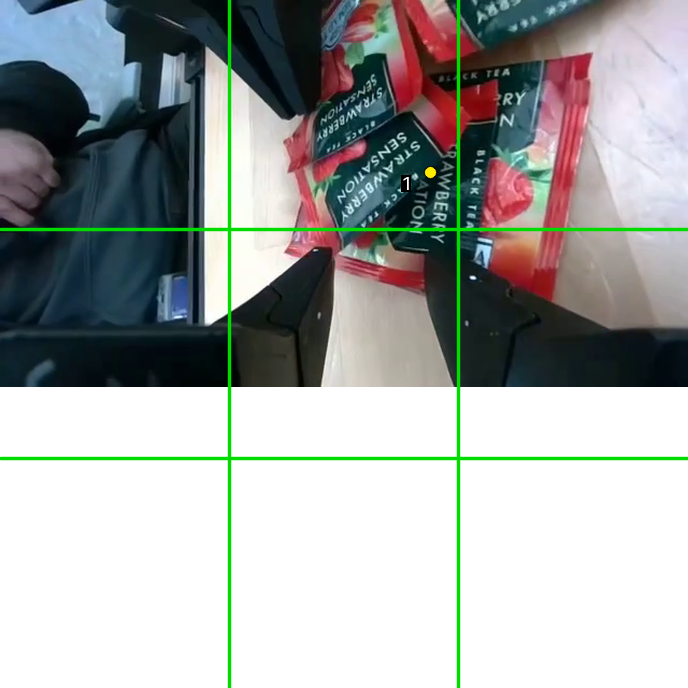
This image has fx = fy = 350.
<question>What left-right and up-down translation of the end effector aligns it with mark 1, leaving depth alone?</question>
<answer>1.6 centimetres to the right and 2.3 centimetres up</answer>
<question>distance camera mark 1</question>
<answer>11.2 centimetres</answer>
